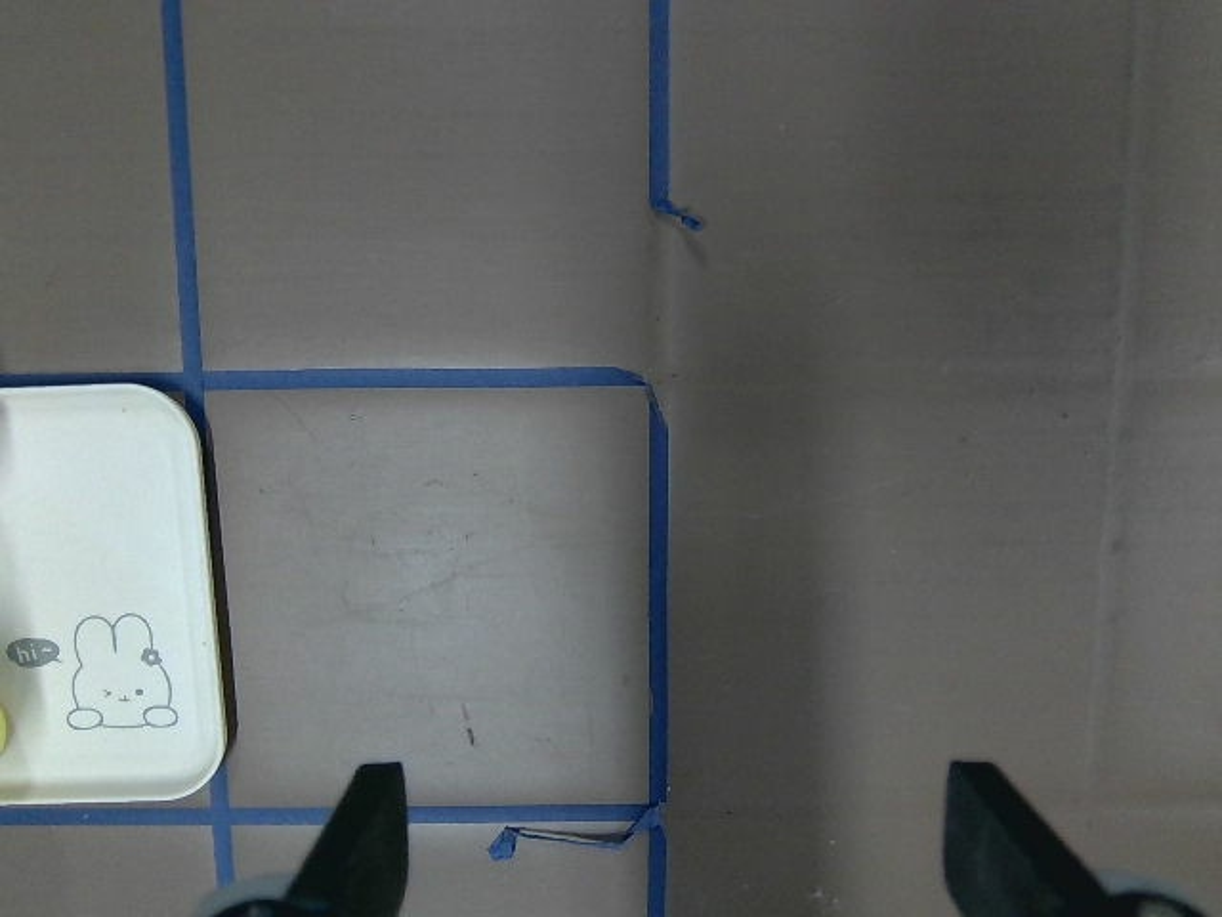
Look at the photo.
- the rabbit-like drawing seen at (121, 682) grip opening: 4.6 cm.
